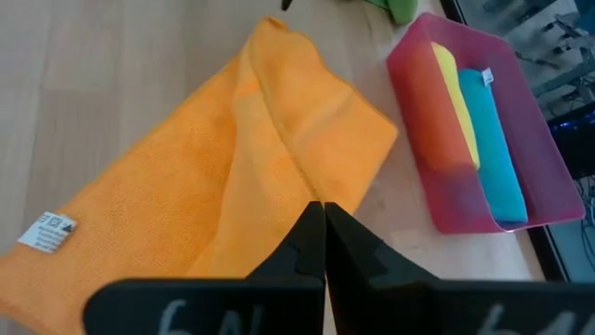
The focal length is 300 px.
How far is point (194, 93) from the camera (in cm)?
25.6
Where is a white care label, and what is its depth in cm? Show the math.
Location: (50, 229)
Edges: (34, 221), (61, 243)
Size in the image = sqrt((61 - 34)^2 + (243 - 221)^2) = 35 px
Real size: about 2.0 cm
Distance = focal length * real size / size in the image = 300 * 2.0 / 35 = 17.1 cm
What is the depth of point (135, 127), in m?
0.23
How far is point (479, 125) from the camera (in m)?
0.36
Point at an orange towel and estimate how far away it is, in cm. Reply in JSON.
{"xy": [275, 140], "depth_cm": 21.9}
